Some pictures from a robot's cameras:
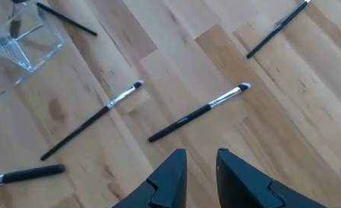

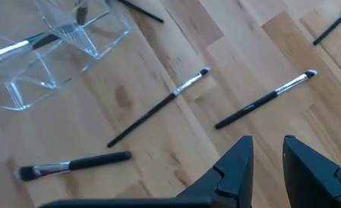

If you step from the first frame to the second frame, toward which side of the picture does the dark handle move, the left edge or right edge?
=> Right edge
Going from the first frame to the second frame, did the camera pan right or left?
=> Left
